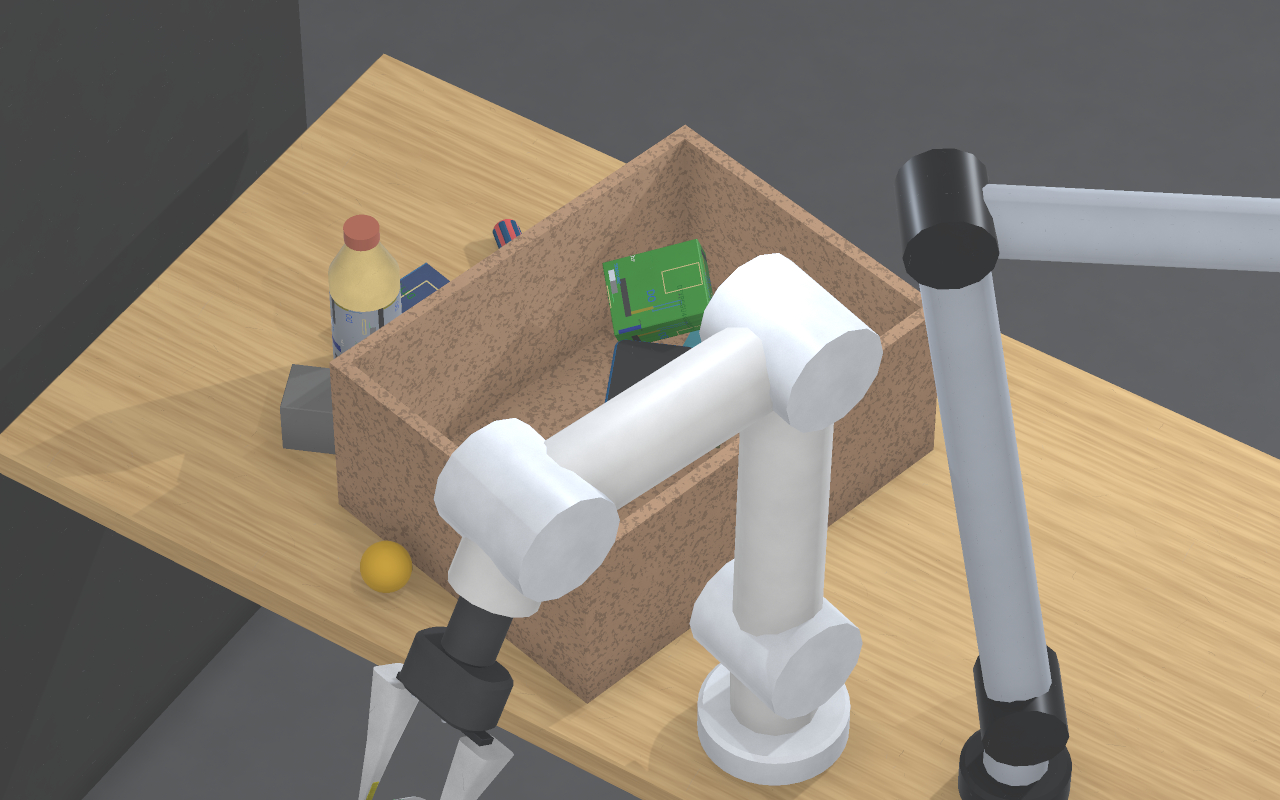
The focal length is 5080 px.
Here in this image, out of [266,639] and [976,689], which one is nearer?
[976,689]

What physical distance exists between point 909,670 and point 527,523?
58.1 centimetres

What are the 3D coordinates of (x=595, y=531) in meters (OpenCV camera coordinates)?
(-0.032, 0.094, 3.650)

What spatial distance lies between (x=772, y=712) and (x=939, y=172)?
24.19 inches

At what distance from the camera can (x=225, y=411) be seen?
428.9 centimetres

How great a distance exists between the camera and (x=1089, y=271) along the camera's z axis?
5412mm

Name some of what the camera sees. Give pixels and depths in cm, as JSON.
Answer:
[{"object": "bottle", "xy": [362, 285], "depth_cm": 421.0}, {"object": "ball", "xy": [386, 566], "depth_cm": 411.9}]

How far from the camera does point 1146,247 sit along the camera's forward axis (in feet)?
11.641

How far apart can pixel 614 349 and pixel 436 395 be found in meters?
0.153

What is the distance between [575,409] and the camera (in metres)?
4.287

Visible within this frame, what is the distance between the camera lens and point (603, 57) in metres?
5.643

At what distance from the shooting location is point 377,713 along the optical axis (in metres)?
3.758

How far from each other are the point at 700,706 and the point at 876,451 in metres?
0.298

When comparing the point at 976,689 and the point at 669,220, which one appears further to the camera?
the point at 669,220

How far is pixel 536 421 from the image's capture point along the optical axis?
4277 mm

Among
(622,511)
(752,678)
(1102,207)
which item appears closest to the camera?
(1102,207)

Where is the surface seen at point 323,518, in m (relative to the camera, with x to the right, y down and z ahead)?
(-0.262, 0.098, 4.206)

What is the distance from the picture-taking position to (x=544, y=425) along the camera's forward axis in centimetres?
427.4
